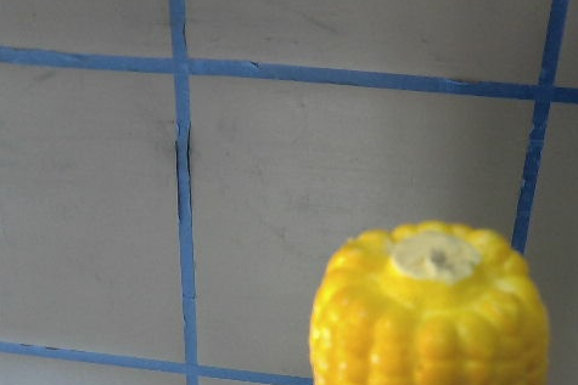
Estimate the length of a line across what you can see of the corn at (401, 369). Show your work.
Actual size ≈ 4.5 cm
Endpoints: (313, 369), (545, 369)
Size in the image = 545 - 313 = 232 px
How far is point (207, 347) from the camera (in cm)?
44.5
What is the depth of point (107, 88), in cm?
38.4
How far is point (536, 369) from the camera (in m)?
0.11
